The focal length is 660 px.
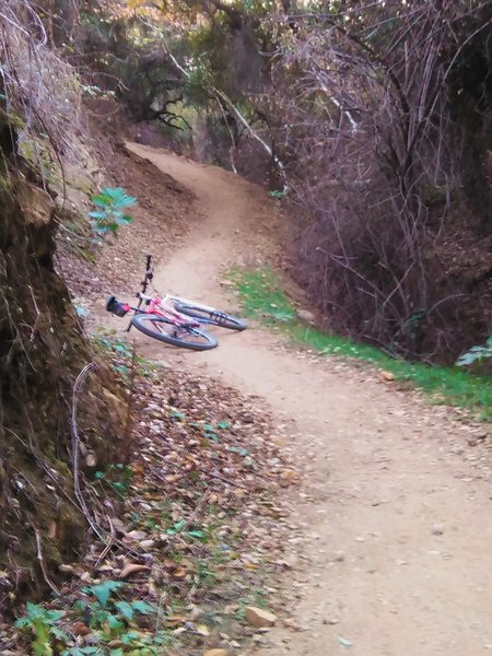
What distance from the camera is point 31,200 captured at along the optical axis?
4043mm

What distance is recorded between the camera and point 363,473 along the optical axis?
206 inches

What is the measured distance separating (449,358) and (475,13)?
4.77m

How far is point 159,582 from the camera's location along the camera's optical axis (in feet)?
10.8

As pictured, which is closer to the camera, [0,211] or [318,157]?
[0,211]

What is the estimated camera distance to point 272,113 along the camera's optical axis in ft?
54.0

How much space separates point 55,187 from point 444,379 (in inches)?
225

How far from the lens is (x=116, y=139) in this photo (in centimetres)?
1731

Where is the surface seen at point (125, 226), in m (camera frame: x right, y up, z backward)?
(-2.54, 2.12, -13.79)

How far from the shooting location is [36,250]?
13.3 ft

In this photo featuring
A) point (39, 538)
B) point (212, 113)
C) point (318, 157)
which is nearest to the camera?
point (39, 538)

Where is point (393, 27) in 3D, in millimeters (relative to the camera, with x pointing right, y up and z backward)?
(2101, 4289, -9383)

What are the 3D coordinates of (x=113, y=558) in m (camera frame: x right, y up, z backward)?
(-0.67, -1.17, -3.33)

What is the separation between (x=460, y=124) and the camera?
1053 cm

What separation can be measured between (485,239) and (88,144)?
25.9 feet

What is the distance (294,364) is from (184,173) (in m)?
13.0

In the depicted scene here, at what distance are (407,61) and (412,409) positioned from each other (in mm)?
5230

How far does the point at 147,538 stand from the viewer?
3625mm

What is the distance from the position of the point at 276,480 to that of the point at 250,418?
1199 millimetres

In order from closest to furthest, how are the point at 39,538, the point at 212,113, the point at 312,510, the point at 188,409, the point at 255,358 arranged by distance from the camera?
the point at 39,538 → the point at 312,510 → the point at 188,409 → the point at 255,358 → the point at 212,113

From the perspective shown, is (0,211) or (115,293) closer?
(0,211)

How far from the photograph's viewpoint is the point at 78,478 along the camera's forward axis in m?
3.54

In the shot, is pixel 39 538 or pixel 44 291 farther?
pixel 44 291
